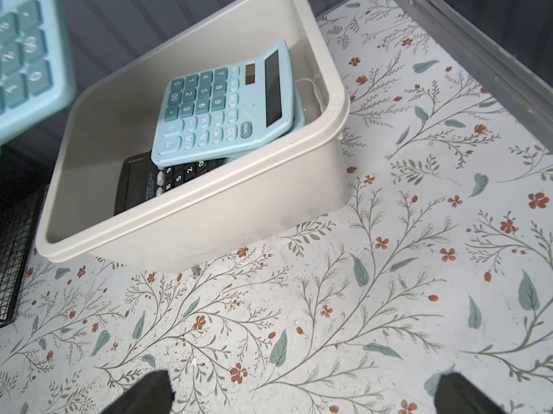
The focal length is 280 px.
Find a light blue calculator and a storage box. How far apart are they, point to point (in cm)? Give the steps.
Light blue calculator: at (226, 108), depth: about 28.7 cm
Storage box: at (283, 184), depth: about 24.2 cm
Gap across the image: about 9.8 cm
Depth gap = 28.7 - 24.2 = 4.5 cm
Distance = sqrt(gap across the image^2 + depth gap^2) = sqrt(9.8^2 + 4.5^2) = 10.8 cm
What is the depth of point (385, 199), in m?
0.32
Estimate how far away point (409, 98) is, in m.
0.36
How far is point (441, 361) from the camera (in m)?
0.24
